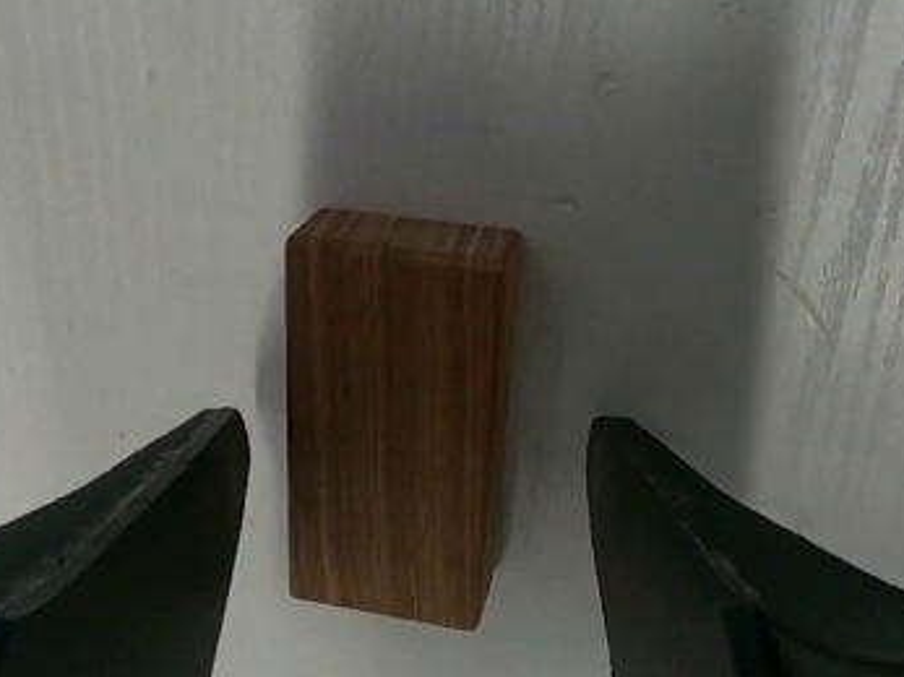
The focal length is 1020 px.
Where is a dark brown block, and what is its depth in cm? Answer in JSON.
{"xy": [397, 303], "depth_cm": 13.3}
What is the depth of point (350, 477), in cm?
14.6
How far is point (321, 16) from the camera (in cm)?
13.5
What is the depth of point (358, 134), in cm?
14.0
